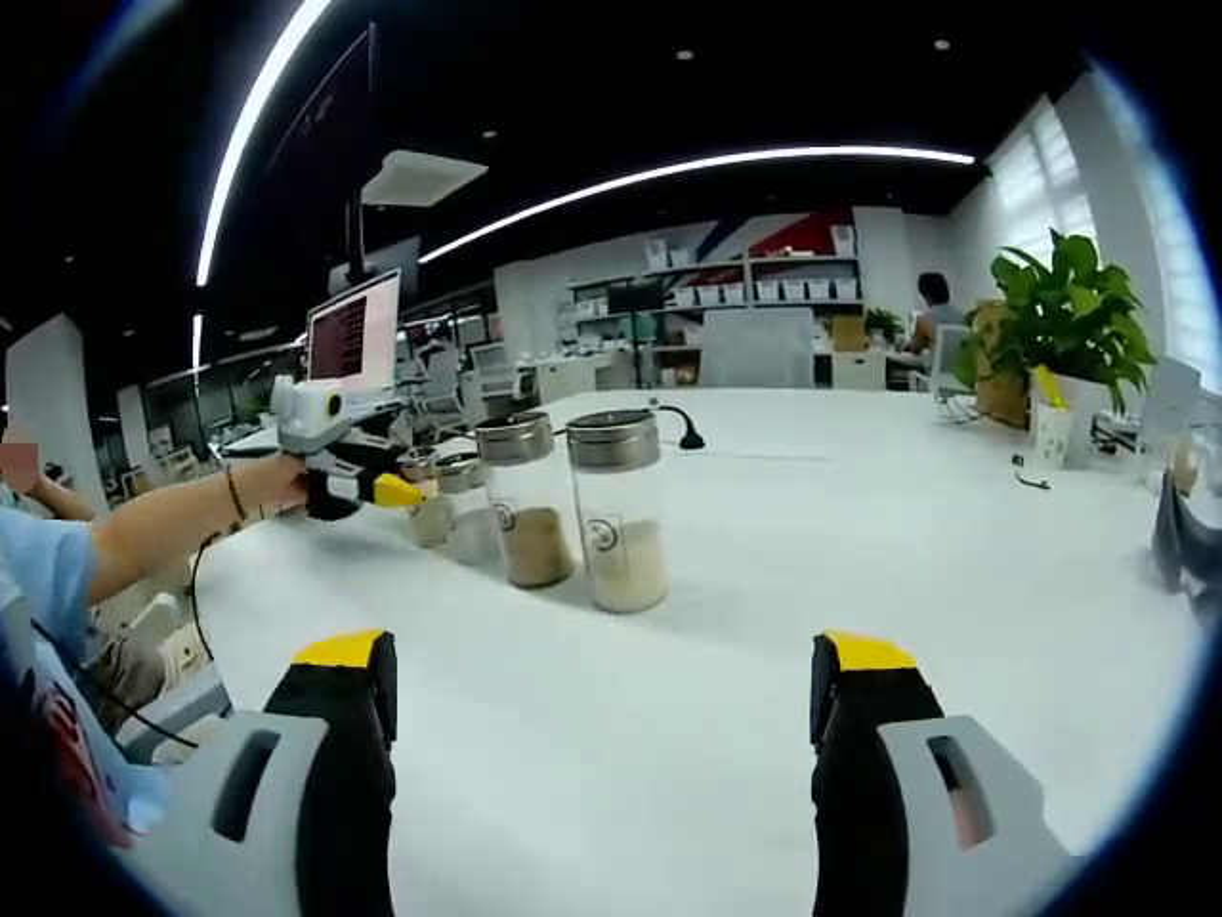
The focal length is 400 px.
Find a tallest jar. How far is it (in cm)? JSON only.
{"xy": [524, 482], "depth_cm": 26.4}
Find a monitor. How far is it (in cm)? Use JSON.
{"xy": [350, 348], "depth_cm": 65.9}
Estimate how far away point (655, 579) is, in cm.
24.8
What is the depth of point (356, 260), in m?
0.661
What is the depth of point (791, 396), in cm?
92.2
